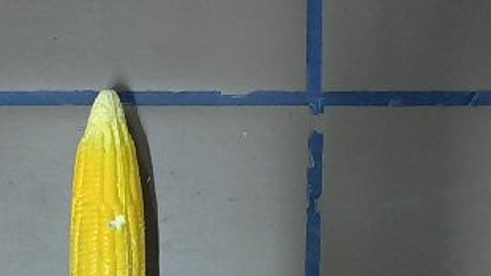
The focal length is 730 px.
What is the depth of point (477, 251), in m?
0.50
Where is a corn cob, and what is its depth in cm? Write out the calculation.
Position in the image: (108, 235)
Endpoints: (70, 233), (144, 231)
Size in the image = √((144 − 70)² + (233 − 231)²) = 74 px
Physical size ≈ 4.8 cm
Distance = focal length × physical size ÷ size in the image = 730 × 4.8 ÷ 74 = 47.4 cm
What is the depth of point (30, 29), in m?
0.49
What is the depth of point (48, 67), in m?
0.49
